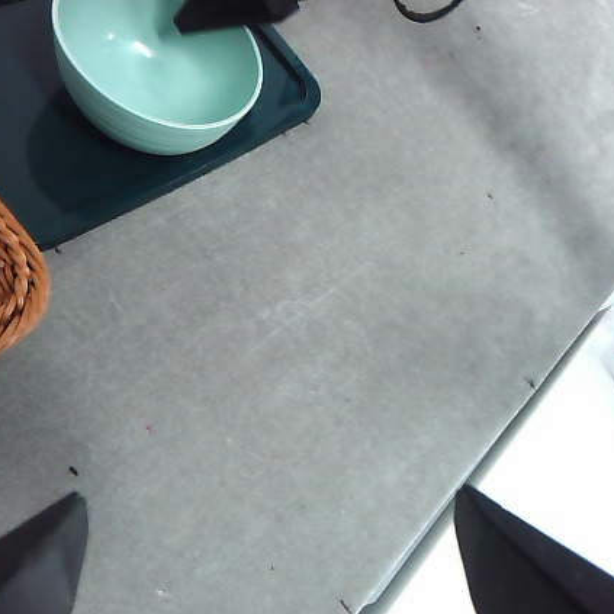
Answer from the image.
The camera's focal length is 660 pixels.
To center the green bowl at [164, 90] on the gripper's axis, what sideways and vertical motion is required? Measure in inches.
left: 2.8, up: 3.1
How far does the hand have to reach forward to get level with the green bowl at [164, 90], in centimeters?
35.2
